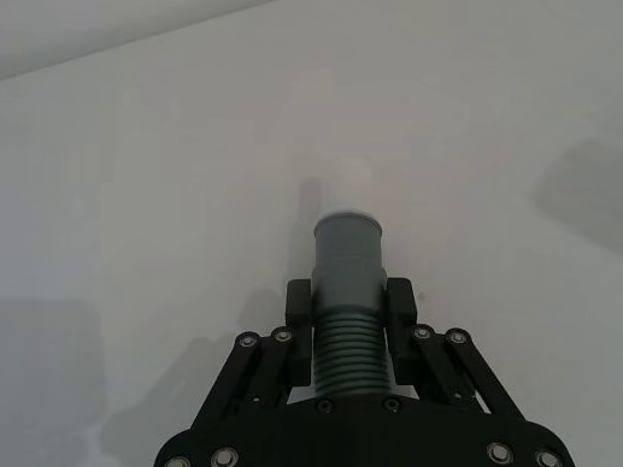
Find the distance between the point at 42,207 and the camera. Reply in plain English.
Answer:
19.8 cm or so.
Which is further off, the point at 182,63 or the point at 556,311? Reply in plain English.
Answer:
The point at 182,63 lies farther out.
Depth of the point at 353,197 from the viewer? Reply in plain English.
Answer:
Roughly 20.4 cm from the viewpoint.
what is distance of the point at 465,60 to the camera
Reply in plain English.
Answer:
25.1 cm from the camera.
If you stretched a string from the point at 386,317 straight to the point at 42,207, how long would it be? Reply in plain English.
Answer:
Roughly 14.6 cm in a straight line.
does the camera sit more than 10 cm from the point at 305,41
Reply YES or NO.
Answer:
YES
How far are the point at 353,197 and the point at 465,60 from each other? Reply in plain English.
Answer:
Roughly 11.1 cm.
